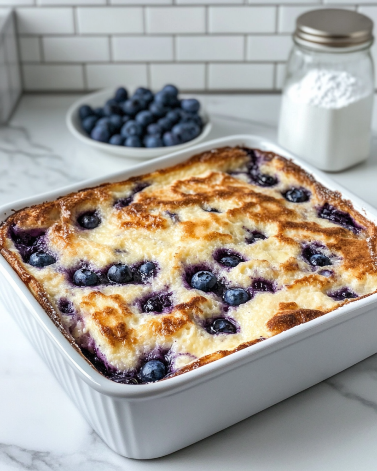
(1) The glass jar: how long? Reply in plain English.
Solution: Estimated 14.6 cm.
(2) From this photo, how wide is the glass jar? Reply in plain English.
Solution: 8.1 cm, roughly.
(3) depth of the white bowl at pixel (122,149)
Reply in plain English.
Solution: I'd say 92.4 cm.
